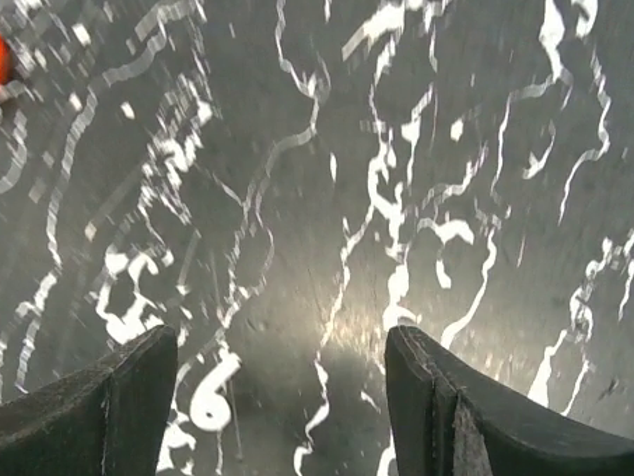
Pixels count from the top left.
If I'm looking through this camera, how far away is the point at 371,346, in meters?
0.236 m
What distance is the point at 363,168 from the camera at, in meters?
0.255 m
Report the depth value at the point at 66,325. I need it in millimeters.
243 mm
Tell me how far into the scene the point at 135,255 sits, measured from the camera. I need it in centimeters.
25.0 cm
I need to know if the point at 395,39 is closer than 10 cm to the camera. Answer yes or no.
No
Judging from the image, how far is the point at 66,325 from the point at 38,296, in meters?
0.020 m
